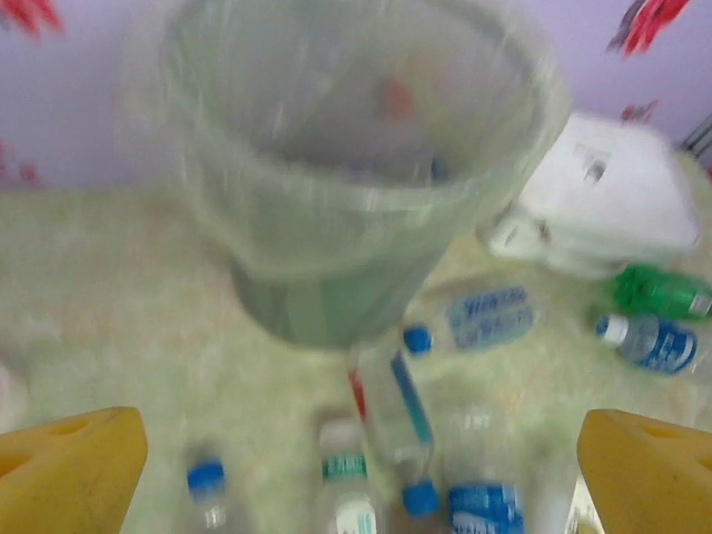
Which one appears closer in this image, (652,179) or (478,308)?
(478,308)

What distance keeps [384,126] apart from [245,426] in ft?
1.10

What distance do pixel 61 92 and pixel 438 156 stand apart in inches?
16.32

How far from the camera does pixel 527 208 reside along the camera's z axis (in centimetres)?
50.6

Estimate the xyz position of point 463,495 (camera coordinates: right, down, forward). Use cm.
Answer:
(9.2, 19.7, 37.3)

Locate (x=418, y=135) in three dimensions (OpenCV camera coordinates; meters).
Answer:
(0.064, -0.134, 0.447)

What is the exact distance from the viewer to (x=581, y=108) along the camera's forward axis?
678mm

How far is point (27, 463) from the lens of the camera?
0.07m

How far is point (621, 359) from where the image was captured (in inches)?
20.70

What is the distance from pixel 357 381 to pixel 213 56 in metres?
0.31

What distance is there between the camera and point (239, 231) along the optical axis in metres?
0.25

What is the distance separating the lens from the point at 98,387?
16.70 inches

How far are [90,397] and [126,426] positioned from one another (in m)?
0.41

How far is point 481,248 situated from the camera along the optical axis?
586 mm

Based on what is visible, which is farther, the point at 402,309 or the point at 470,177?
the point at 402,309

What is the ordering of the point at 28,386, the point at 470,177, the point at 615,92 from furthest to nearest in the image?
the point at 615,92 > the point at 28,386 > the point at 470,177

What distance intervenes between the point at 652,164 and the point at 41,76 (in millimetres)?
748

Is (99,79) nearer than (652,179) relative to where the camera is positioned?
Yes

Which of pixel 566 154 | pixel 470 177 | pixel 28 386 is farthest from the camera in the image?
pixel 566 154

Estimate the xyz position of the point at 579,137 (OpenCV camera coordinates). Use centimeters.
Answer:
(30.6, -17.7, 59.5)

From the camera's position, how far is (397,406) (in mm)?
410

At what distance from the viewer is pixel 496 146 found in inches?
13.02

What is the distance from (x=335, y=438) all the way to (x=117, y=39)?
0.45 metres
